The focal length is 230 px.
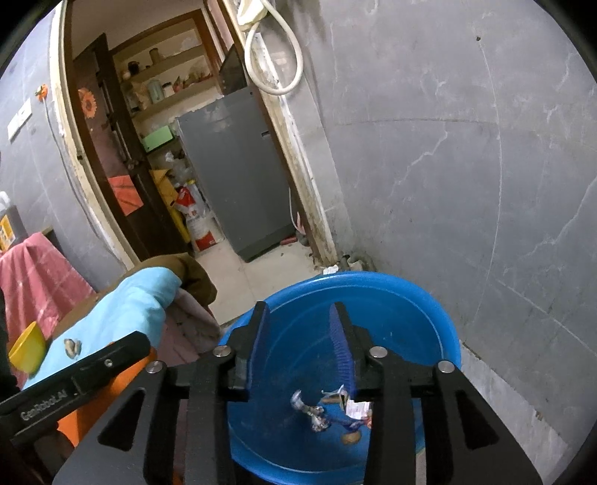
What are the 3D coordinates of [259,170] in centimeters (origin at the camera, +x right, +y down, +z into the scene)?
(-18.3, -38.8, 108.4)

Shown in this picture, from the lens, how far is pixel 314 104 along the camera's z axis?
2.187 ft

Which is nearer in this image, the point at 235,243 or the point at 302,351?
the point at 302,351

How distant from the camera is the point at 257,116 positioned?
97.2cm

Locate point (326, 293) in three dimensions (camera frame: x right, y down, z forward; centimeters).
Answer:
(4.3, 6.3, 32.1)

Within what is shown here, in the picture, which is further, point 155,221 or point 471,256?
point 155,221

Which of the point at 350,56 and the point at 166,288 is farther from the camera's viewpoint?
the point at 350,56

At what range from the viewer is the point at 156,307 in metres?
0.205

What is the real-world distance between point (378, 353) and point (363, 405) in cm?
38.2

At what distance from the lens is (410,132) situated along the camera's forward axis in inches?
15.70

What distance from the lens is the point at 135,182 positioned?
1220mm

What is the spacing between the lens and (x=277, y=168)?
1.109m

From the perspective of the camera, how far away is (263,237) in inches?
49.31

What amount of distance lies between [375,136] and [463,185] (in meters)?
0.267

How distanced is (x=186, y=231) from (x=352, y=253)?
1.224m

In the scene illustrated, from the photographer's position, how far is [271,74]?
593 millimetres

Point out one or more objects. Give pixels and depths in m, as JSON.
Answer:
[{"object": "blue basin", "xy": [444, 328], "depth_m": 0.178}]

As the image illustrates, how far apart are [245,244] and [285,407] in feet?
3.295
